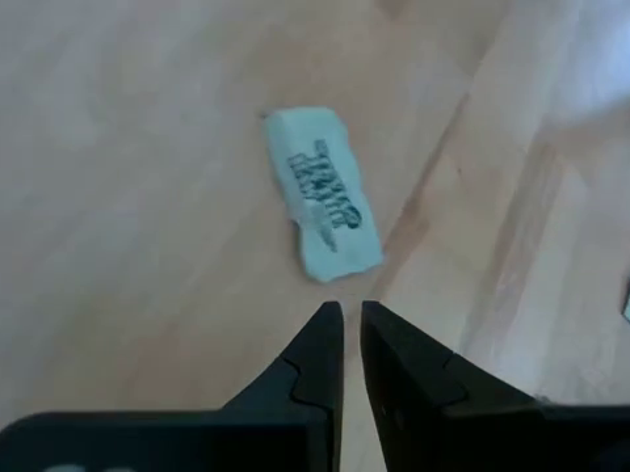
**Question:** Could you figure out which of point (555, 169) and point (22, 62) is farther away?
(1) point (555, 169)
(2) point (22, 62)
**Answer:** 1

**Question:** What is the depth value of point (391, 350)?
(1) 3.1 inches
(2) 1.9 inches
**Answer:** 1

**Question:** whats closer to the camera point (253, 275) or point (559, 62)
(1) point (253, 275)
(2) point (559, 62)
**Answer:** 1

**Question:** Does the camera see point (324, 207) from a shorter distance than point (589, 306)?
(1) No
(2) Yes
**Answer:** 2

**Question:** Estimate the distance that separates point (253, 275) and point (324, 207).
(1) 0.8 inches
(2) 1.5 inches
**Answer:** 2

**Question:** distance point (589, 306) and point (22, 62)
(1) 10.3 inches
(2) 5.1 inches
**Answer:** 1

